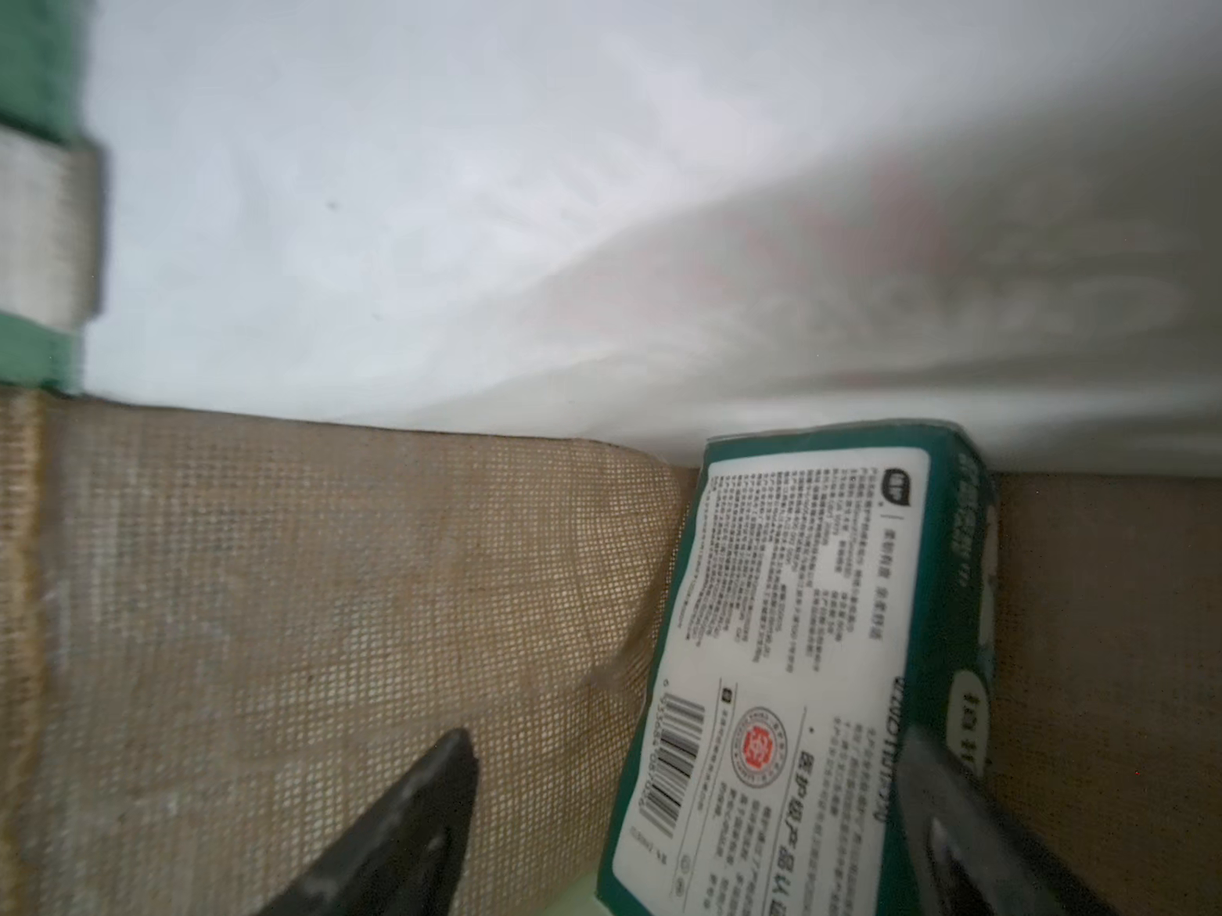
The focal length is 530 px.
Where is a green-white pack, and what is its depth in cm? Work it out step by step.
Position in the image: (830, 608)
Opposite edges: (657, 648), (988, 728)
Apparent size = sqrt((988 - 657)^2 + (728 - 648)^2) = 341 px
Actual size: about 9.4 cm
Distance from the camera = focal length * actual size / apparent size = 530 * 9.4 / 341 = 14.6 cm
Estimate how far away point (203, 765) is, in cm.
13.0
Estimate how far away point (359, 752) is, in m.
0.147
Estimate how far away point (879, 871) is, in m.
0.112
